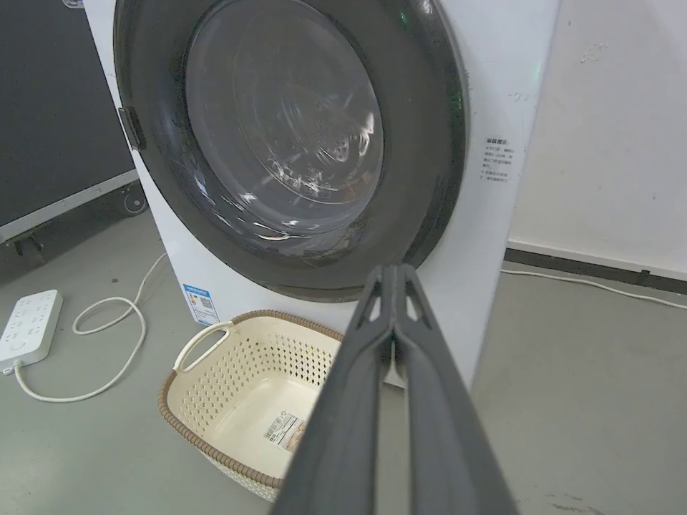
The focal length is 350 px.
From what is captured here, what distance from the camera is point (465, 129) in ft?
1.049

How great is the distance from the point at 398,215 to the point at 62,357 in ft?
2.783

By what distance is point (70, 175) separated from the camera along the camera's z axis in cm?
113.7

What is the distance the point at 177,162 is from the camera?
554 millimetres

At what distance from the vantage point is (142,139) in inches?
21.45

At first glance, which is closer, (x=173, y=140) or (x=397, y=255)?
(x=397, y=255)

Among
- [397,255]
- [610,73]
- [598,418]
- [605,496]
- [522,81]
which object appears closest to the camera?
[522,81]

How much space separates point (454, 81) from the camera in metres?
0.304

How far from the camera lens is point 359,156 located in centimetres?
46.9

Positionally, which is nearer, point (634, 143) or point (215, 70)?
point (215, 70)

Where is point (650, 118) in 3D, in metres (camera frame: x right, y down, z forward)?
(0.669, -0.306, 0.672)

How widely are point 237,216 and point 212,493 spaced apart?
43.3cm

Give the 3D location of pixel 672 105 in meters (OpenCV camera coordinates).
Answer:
(0.697, -0.326, 0.644)

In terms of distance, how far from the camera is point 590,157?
0.764 metres

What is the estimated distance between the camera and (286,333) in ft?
2.197

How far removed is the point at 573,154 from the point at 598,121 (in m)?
0.087

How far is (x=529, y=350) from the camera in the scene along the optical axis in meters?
0.733

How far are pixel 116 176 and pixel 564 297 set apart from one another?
146.7 centimetres

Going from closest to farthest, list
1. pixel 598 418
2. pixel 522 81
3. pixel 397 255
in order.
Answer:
pixel 522 81, pixel 397 255, pixel 598 418

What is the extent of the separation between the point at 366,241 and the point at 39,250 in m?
1.200

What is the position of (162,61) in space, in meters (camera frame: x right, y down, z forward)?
(-0.238, -0.260, 0.482)

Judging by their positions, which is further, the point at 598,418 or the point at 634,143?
the point at 634,143

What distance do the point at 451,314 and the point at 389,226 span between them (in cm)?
17.7
